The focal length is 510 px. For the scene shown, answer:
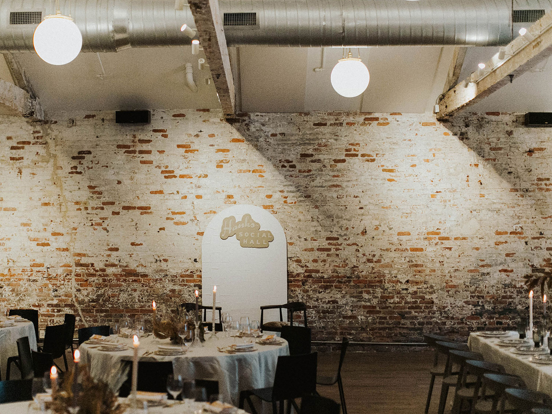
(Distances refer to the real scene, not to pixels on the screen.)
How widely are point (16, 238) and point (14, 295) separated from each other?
2.67ft

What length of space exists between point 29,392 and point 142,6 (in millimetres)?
3459

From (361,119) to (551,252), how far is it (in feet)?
11.0

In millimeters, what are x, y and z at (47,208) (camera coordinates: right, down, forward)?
(-3298, 26, 7453)

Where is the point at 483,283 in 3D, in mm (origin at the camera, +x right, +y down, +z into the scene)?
(2994, 1101, 7379)

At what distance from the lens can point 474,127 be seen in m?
7.46

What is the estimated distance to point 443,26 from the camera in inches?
193

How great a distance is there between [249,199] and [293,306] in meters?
1.67

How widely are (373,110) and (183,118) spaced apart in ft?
9.08

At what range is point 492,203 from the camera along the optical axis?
291 inches

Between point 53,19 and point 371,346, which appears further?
point 371,346

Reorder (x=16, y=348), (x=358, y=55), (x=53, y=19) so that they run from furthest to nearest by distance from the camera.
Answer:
(x=358, y=55), (x=16, y=348), (x=53, y=19)

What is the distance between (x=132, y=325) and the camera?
452 cm

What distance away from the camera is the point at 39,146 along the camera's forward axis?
7.49 m

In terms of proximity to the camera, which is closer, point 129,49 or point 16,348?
point 16,348

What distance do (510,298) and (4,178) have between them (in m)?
7.50

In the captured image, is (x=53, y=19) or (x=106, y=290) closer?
(x=53, y=19)

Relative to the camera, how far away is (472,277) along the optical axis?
738 cm

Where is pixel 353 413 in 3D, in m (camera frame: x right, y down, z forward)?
(0.72, 1.91, 4.77)

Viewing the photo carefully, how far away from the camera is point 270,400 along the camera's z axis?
12.2 ft

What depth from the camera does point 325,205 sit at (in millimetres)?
7410

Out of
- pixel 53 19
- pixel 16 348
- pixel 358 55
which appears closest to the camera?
pixel 53 19

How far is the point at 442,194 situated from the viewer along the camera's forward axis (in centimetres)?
741
